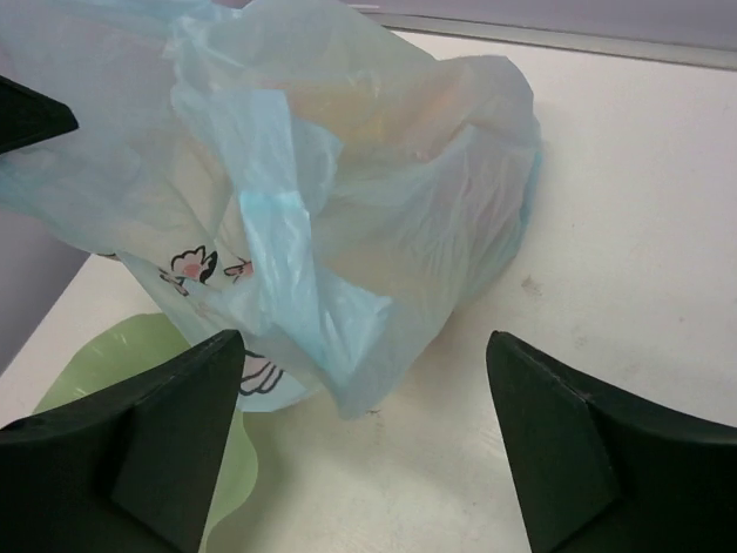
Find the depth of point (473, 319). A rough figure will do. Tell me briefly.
That's 38 cm.

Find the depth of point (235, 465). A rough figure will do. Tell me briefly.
That's 34 cm.

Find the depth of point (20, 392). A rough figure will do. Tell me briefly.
That's 49 cm.

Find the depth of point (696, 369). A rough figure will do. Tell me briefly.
That's 31 cm.

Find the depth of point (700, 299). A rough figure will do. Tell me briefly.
That's 33 cm.

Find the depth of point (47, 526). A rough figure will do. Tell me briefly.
That's 6 cm.

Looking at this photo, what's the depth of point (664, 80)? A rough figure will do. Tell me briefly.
It's 42 cm away.

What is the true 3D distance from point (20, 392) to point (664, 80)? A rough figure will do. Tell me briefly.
It's about 72 cm.

